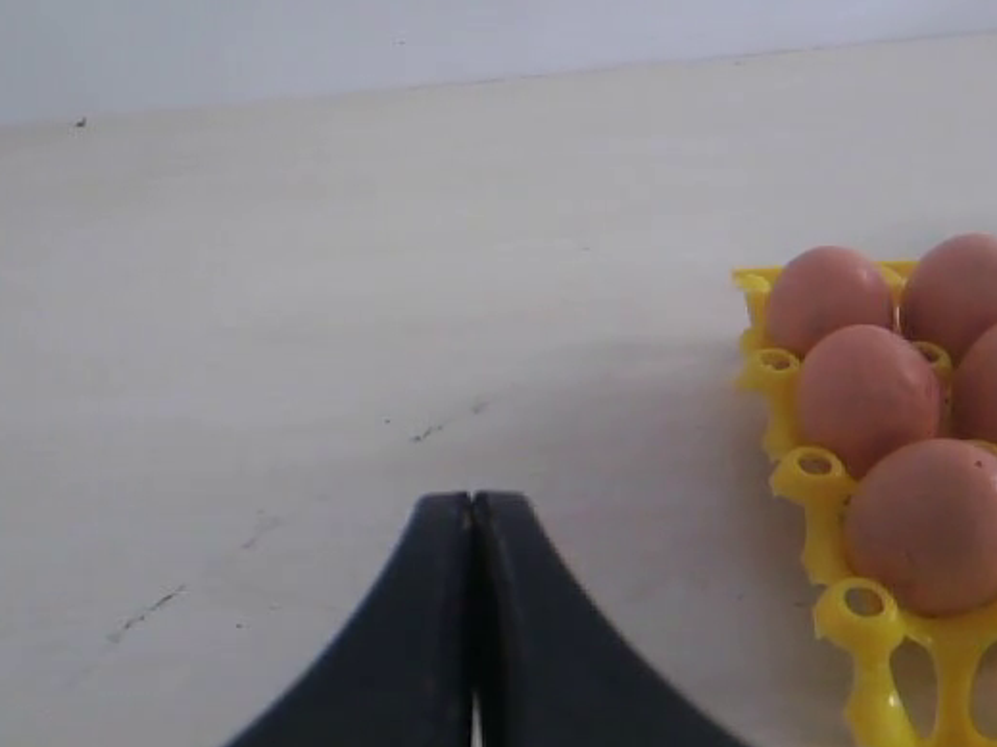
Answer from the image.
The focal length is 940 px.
The side of the gripper that the brown egg at pixel (938,517) is on is the right.
Depth-wise, along the approach, the brown egg at pixel (938,517) lies in front of the fingers by 10.6 cm.
